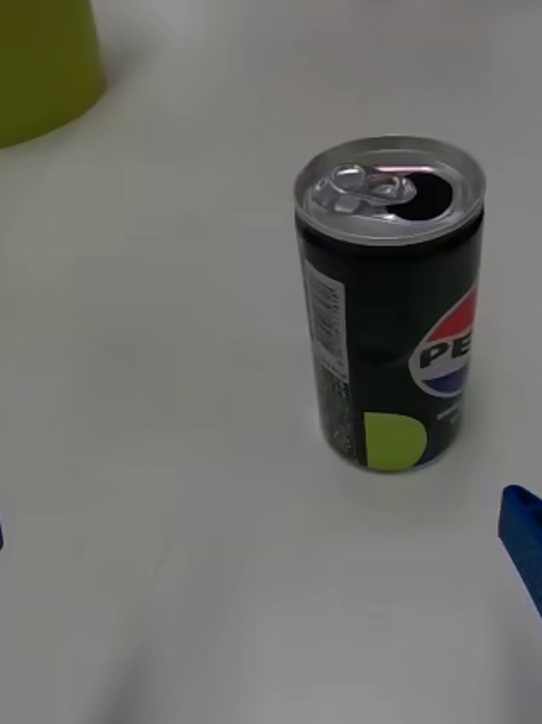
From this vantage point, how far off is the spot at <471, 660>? roughly 19.5 cm
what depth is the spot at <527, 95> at roughly 40.4 cm
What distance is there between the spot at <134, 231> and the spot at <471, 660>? roughly 26.4 cm
